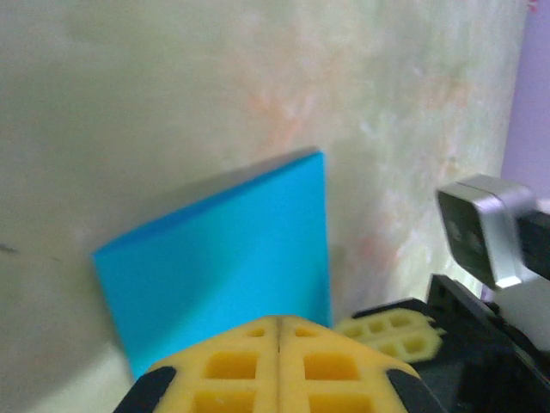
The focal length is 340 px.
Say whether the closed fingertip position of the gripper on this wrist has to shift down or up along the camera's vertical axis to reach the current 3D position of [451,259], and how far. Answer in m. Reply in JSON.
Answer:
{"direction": "down", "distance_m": 0.029}

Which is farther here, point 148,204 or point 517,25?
point 517,25

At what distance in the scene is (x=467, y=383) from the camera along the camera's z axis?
0.136m

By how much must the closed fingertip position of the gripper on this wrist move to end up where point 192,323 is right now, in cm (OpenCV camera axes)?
(-2.7, 0.7, 1.0)

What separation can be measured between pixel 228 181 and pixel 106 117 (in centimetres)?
4.2

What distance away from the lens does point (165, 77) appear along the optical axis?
8.7 centimetres

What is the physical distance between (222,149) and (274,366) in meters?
0.066

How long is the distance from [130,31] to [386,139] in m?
0.150

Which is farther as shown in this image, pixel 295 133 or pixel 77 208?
pixel 295 133

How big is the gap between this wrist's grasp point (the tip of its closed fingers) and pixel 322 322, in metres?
0.084

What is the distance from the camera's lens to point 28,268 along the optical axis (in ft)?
0.236

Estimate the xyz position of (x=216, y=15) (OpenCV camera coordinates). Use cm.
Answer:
(-1.7, -5.4, 9.5)

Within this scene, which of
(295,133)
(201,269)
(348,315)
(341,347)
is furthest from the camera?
(348,315)

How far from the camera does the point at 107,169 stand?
8.1 cm

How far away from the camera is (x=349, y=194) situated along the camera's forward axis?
0.561 feet

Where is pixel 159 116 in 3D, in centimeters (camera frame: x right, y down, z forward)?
(-3.0, -2.3, 8.8)

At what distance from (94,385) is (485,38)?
1.308ft

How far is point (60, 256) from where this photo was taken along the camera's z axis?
7.6cm

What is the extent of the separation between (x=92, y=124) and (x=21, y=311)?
0.044 m

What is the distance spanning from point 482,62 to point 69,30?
0.368 meters

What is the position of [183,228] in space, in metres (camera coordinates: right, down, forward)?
(-0.026, 0.006, 0.097)

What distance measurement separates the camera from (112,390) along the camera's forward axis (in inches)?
3.60

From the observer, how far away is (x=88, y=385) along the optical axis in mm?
86

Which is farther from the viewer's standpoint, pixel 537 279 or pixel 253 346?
pixel 537 279

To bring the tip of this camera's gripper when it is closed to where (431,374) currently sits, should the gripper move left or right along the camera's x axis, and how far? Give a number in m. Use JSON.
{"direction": "right", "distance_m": 0.060}

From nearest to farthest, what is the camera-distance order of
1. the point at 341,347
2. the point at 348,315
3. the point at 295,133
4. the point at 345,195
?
the point at 341,347 → the point at 295,133 → the point at 345,195 → the point at 348,315

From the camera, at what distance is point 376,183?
19.3 centimetres
